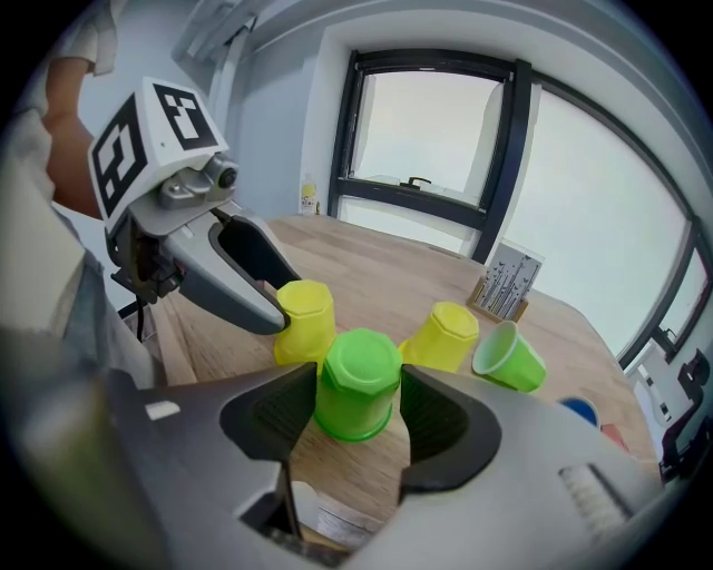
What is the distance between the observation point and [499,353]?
15.1cm

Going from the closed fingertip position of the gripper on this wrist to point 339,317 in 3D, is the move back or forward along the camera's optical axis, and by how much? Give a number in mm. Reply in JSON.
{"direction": "forward", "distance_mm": 119}

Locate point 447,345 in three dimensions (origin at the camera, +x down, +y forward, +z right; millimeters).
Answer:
(54, 125, 74)

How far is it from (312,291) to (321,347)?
1.91 inches

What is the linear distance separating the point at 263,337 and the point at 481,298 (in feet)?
1.190

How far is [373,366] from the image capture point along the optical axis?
89 millimetres

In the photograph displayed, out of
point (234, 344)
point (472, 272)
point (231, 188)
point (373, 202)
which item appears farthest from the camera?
point (373, 202)

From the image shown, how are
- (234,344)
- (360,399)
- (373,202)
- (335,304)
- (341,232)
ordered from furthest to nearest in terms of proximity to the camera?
(373,202) → (341,232) → (335,304) → (234,344) → (360,399)

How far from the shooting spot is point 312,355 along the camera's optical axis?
0.425 feet

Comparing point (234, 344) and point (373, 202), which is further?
point (373, 202)

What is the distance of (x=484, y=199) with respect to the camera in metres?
0.641

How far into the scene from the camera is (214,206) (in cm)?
10.3

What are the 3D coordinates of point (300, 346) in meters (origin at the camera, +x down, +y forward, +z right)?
(0.053, 0.125, -0.047)

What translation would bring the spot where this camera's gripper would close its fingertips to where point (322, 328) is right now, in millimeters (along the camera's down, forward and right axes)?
(-15, 22, -22)

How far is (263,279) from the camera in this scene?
16.3 cm

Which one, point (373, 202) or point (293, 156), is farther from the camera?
point (373, 202)

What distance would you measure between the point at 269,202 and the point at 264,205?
59 millimetres

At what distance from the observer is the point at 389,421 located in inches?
4.81

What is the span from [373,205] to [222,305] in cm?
99.1

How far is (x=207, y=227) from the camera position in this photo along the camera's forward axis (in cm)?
9.0

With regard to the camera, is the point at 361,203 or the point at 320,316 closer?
the point at 320,316

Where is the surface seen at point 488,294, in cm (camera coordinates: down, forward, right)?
(2.6, 26.9, 24.4)

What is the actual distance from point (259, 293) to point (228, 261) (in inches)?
1.17

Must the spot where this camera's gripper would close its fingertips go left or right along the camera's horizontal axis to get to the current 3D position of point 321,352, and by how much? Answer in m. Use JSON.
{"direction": "left", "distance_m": 0.024}

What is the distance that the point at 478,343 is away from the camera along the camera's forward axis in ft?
0.692

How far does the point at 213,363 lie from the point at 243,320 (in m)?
0.106

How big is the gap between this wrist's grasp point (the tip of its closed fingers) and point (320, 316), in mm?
38
